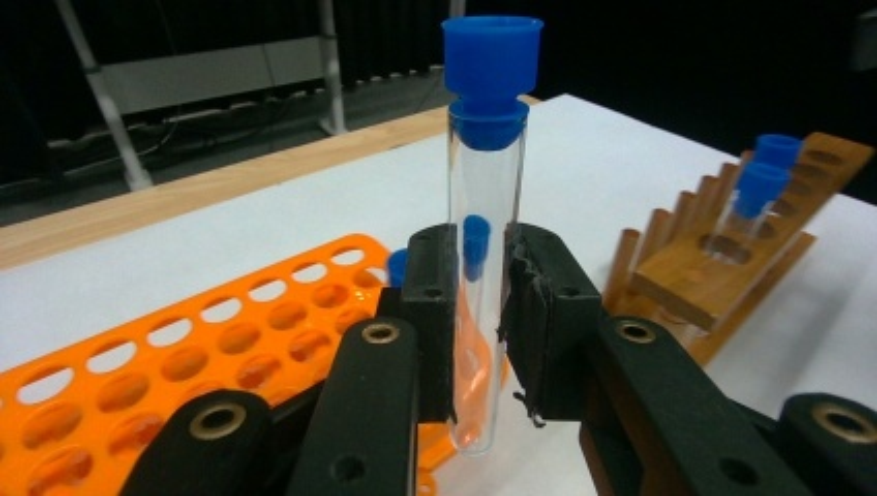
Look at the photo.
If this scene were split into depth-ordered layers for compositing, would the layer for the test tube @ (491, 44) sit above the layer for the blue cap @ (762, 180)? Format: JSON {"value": "yes"}
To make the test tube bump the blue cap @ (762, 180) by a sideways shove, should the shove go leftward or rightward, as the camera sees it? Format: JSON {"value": "rightward"}
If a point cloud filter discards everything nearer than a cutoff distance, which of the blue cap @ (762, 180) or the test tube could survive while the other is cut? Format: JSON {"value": "the blue cap"}
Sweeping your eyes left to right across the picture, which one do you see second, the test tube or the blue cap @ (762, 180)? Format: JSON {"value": "the blue cap"}
